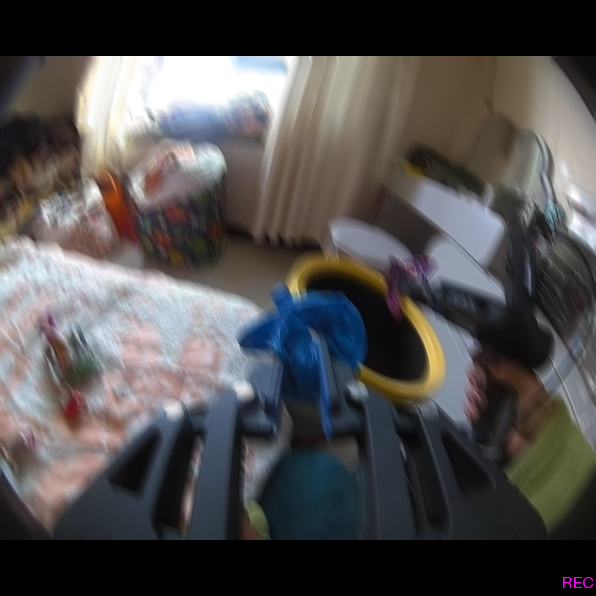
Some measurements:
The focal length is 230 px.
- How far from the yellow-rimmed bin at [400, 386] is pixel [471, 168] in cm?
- 142.7 centimeters
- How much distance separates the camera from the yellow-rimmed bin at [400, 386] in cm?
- 21.6 centimeters
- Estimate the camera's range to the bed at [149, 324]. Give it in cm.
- 24.4 centimeters
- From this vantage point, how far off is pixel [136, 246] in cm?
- 117.9 centimeters
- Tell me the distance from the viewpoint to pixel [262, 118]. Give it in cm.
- 103.5 centimeters
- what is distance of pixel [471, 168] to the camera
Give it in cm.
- 91.5 centimeters
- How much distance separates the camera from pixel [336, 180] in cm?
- 114.6 centimeters
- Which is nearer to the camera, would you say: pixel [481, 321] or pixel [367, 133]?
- pixel [481, 321]
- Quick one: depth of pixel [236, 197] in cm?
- 126.3 centimeters
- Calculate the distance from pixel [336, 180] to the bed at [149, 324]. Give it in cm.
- 119.0 centimeters
